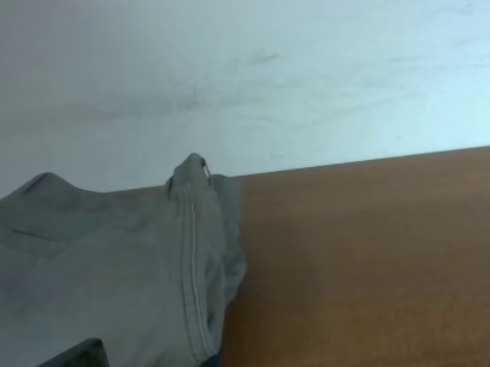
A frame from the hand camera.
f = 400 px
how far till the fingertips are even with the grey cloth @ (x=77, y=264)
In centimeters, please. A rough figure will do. 17 cm
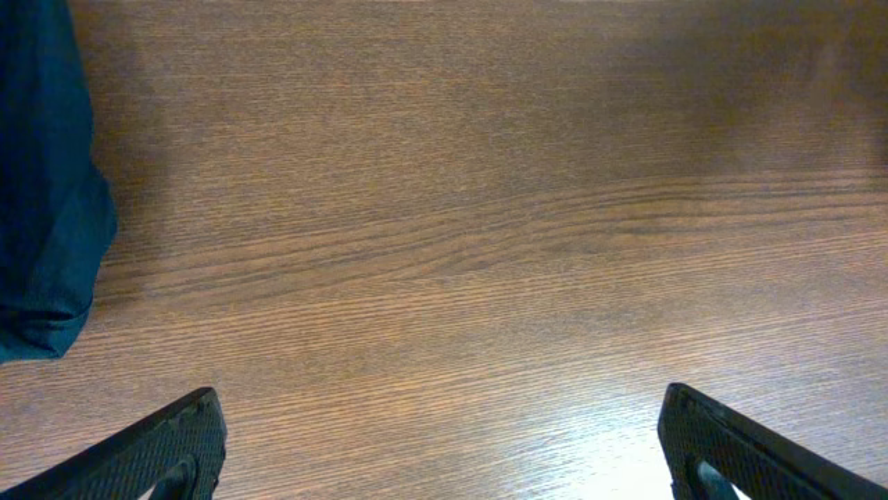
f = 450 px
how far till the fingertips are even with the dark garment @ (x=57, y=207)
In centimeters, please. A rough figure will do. 11 cm
